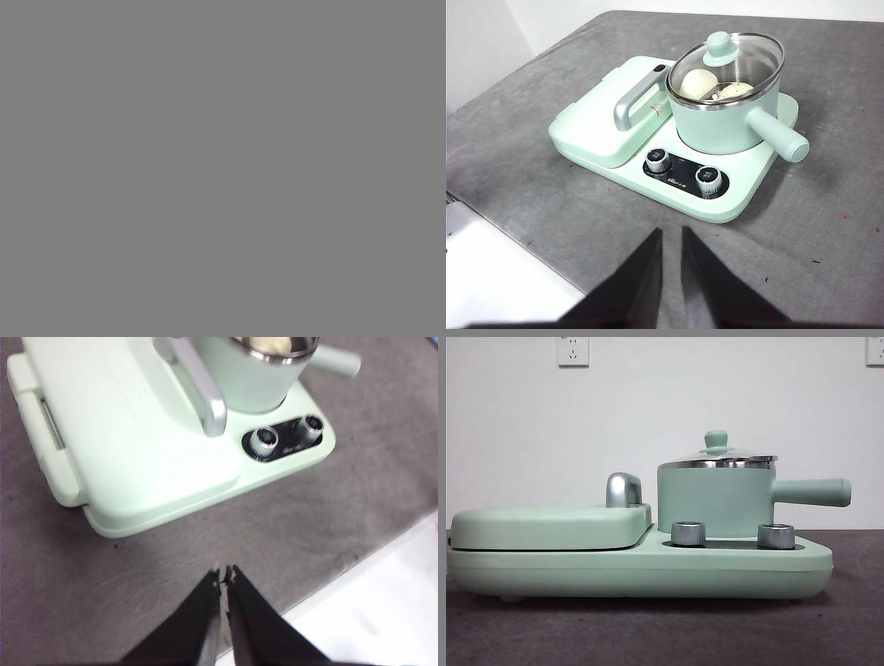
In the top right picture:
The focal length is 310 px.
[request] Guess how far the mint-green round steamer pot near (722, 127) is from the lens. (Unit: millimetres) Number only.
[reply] 398
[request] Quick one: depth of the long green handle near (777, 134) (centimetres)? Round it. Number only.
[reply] 35
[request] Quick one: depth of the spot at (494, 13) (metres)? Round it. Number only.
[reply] 1.38
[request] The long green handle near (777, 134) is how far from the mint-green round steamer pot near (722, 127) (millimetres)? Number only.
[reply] 73
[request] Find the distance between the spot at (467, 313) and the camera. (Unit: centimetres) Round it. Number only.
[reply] 41
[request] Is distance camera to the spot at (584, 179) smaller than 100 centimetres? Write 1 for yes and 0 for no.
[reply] 1
